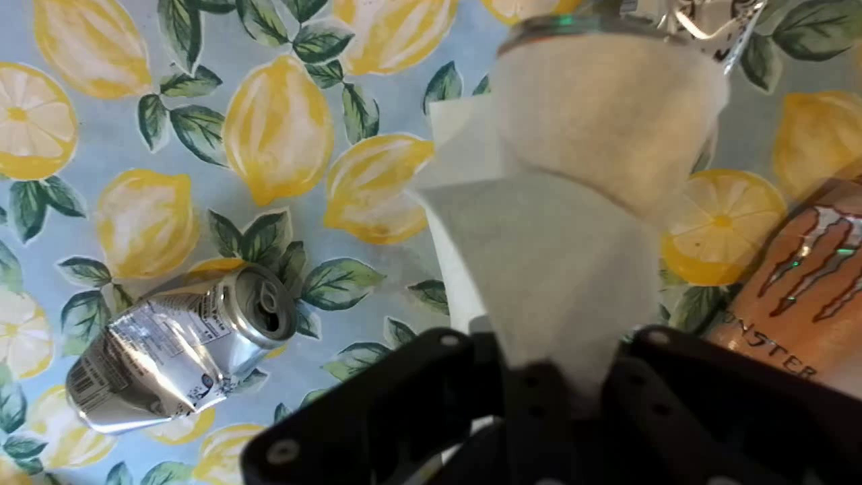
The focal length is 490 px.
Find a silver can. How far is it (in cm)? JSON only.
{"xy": [186, 347], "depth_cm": 31.8}
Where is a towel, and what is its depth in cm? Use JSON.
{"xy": [551, 263], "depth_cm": 13.1}
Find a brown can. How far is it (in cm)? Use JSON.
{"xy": [801, 289], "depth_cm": 27.7}
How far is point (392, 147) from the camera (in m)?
0.311
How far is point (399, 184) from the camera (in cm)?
31.7
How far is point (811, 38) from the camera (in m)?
0.280
